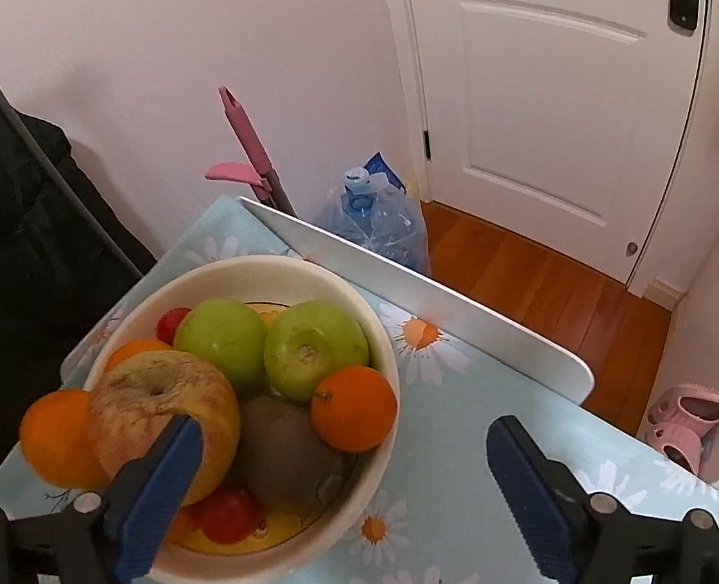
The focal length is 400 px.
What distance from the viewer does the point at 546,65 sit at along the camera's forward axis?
2.519ft

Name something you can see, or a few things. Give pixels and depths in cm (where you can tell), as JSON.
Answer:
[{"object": "large wrinkled yellow-red apple", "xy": [161, 411]}, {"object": "round cream ceramic bowl", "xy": [379, 327], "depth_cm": 19.8}, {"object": "brown kiwi", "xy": [286, 449], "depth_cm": 15.9}, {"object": "large orange", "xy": [58, 436], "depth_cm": 13.7}, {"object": "small mandarin", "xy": [357, 407], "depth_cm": 15.0}]

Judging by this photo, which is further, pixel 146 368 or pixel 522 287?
pixel 522 287

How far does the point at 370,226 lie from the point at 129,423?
728 mm

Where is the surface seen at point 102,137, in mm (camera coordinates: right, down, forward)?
(-433, -273, 532)

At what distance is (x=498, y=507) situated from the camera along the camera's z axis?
16.2cm

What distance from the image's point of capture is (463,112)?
1046 mm

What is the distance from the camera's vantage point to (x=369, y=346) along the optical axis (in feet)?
0.651

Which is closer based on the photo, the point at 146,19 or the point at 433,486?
the point at 433,486

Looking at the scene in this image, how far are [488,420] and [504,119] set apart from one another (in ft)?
3.336

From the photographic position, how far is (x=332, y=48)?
83.1cm

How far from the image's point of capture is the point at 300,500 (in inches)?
5.95

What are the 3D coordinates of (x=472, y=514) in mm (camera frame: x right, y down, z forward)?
(56, 106, 163)

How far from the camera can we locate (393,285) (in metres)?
0.228

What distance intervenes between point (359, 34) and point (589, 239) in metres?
0.879

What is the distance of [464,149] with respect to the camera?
3.780 ft

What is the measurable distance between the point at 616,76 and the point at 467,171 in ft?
2.000

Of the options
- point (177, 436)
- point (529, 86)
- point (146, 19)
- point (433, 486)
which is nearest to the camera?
point (177, 436)
